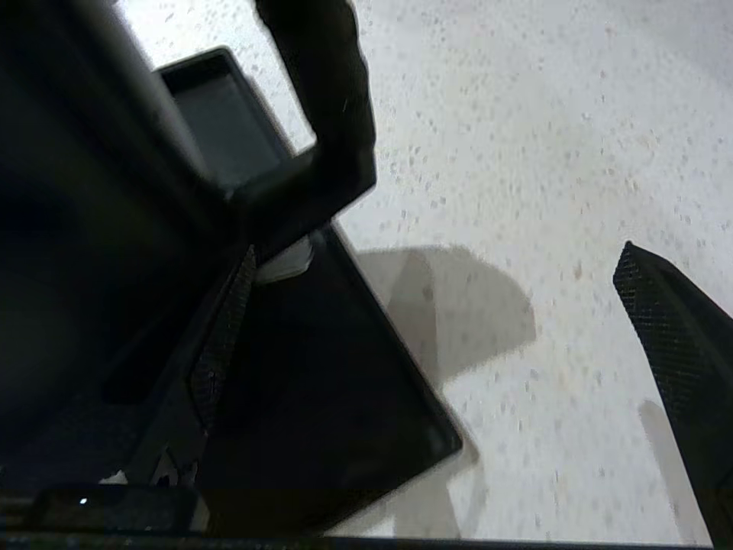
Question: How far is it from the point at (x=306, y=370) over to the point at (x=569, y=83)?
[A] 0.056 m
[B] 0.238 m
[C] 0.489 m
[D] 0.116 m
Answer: B

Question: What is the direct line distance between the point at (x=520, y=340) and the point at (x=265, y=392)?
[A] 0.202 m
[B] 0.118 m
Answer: B

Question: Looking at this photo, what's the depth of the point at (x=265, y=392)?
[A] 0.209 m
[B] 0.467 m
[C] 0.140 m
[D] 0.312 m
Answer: A

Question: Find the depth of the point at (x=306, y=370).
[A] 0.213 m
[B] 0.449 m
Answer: A

